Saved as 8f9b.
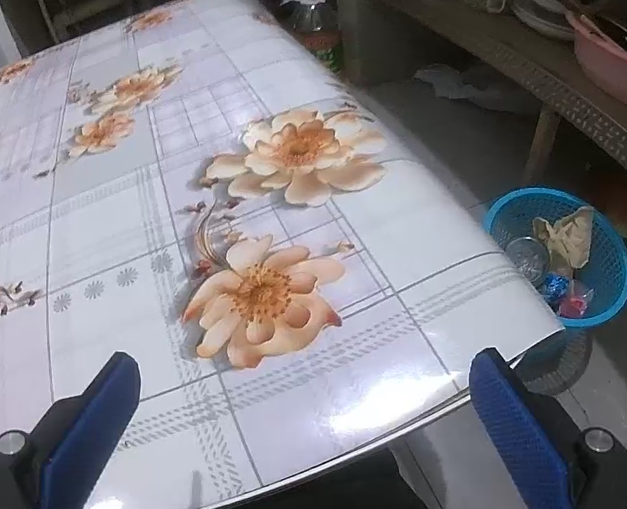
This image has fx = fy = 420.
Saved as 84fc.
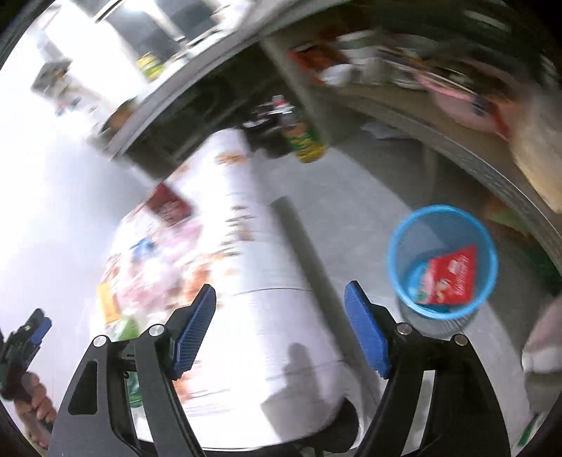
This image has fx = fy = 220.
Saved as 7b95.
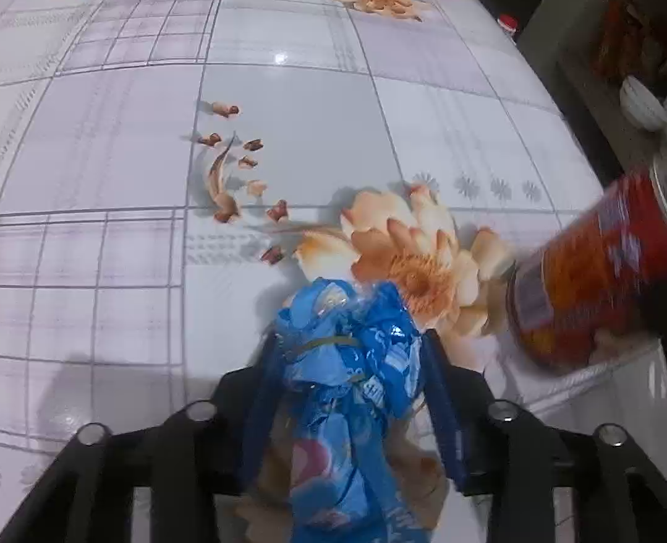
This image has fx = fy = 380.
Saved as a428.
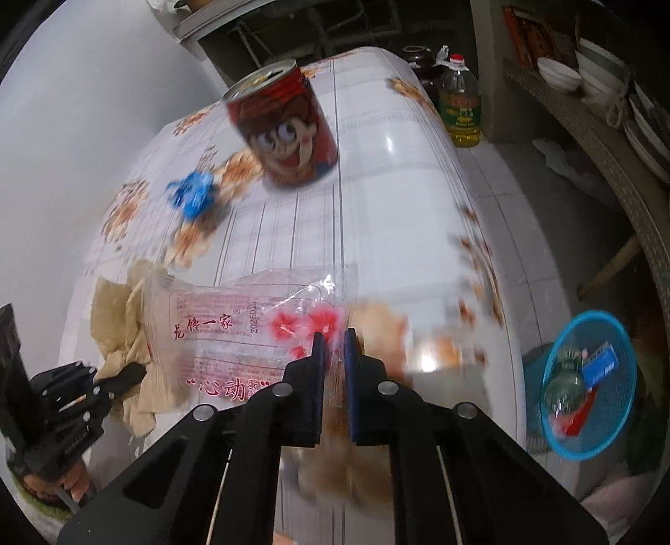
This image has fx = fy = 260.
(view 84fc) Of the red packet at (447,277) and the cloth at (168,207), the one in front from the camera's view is the cloth.
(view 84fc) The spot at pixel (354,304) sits 10cm from the camera.
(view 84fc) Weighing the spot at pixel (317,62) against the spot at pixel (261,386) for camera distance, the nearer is the spot at pixel (261,386).
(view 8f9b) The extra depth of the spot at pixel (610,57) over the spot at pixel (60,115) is 7cm.
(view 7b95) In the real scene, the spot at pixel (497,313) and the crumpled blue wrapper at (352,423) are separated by 10cm, point to point.
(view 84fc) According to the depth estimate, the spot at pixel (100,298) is 29cm from the camera.
